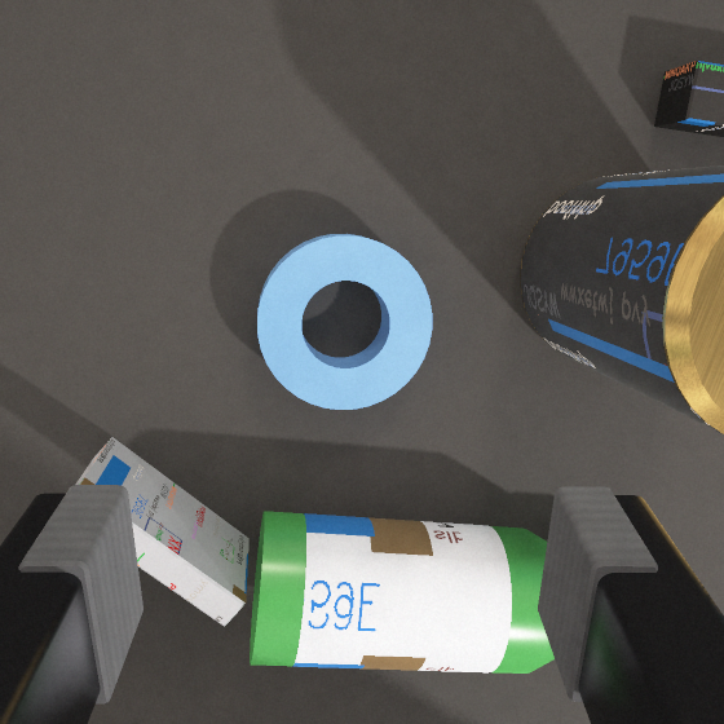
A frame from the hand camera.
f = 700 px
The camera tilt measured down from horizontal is 75°.
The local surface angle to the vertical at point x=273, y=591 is 63°.
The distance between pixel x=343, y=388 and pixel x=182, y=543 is 77 mm.
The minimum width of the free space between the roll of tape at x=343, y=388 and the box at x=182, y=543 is 60 mm.
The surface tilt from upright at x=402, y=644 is 81°.
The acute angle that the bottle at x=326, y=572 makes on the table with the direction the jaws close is 7°.
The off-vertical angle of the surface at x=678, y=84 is 0°.
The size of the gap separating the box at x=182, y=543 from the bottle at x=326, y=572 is 4 mm.
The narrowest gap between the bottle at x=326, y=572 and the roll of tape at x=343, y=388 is 41 mm.
